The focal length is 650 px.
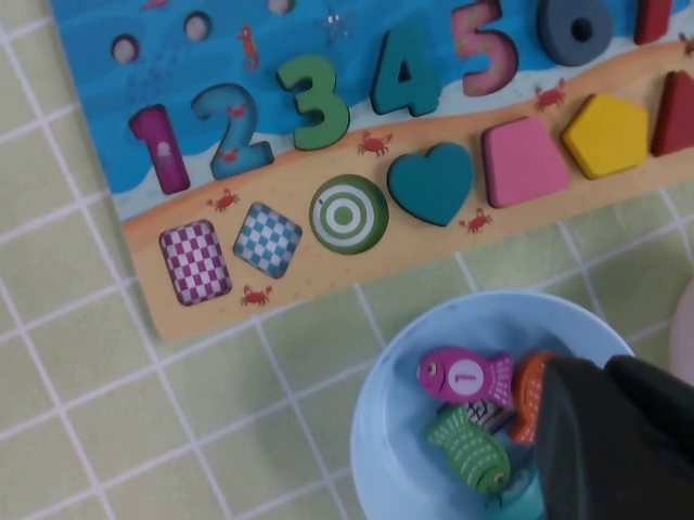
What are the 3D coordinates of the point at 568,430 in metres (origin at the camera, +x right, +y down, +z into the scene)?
(0.034, 0.024, 0.097)

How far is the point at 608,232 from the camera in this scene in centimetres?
28.8

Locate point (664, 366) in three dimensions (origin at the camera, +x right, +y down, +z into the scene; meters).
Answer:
(0.142, 0.043, 0.291)

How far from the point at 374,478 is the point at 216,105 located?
0.168 meters

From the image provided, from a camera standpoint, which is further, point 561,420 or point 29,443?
point 29,443

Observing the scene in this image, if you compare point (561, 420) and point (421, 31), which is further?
point (421, 31)

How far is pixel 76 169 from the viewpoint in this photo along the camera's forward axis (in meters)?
0.283

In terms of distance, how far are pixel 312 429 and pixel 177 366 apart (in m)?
0.064

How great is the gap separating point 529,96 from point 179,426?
0.207 m

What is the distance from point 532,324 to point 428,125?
9.5 centimetres

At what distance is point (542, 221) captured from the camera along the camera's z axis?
286 millimetres

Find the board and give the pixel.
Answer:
[88,65]

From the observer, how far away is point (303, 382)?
284mm

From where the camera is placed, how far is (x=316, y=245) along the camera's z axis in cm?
28.1

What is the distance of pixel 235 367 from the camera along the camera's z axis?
28.4 centimetres

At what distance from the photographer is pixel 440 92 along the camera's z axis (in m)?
0.282

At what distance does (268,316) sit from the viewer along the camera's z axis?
0.929 ft
